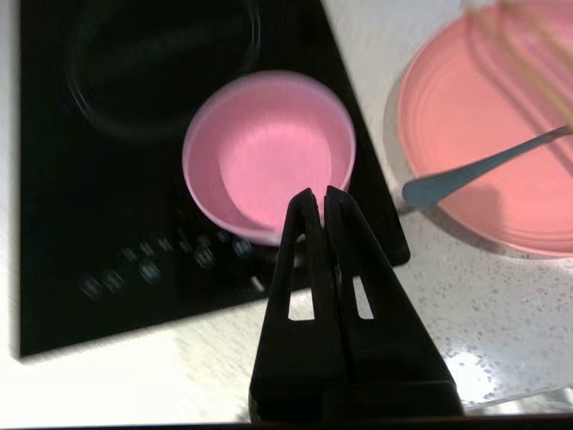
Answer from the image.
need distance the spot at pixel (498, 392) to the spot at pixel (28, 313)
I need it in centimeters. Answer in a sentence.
The real-world distance between the spot at pixel (498, 392) and the spot at pixel (28, 313) is approximately 36 cm.
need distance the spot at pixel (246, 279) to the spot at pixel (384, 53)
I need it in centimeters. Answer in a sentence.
The real-world distance between the spot at pixel (246, 279) and the spot at pixel (384, 53) is approximately 24 cm.
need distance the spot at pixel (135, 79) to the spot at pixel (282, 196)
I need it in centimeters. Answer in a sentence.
The real-world distance between the spot at pixel (135, 79) and the spot at pixel (282, 196) is approximately 20 cm.
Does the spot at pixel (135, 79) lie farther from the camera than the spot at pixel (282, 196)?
yep
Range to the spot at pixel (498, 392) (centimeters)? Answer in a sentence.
Seen from the camera, the spot at pixel (498, 392) lies at a depth of 25 cm.
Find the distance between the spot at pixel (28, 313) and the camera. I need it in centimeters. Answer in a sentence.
The camera is separated from the spot at pixel (28, 313) by 32 cm.
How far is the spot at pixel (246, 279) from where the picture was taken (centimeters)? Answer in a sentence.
The photo places the spot at pixel (246, 279) at a depth of 29 cm.
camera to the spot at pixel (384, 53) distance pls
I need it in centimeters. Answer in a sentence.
The depth of the spot at pixel (384, 53) is 35 cm.
